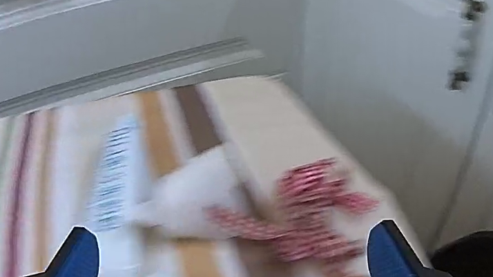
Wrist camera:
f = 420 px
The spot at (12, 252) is 0.00 meters above the work surface.
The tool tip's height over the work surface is 0.10 meters.
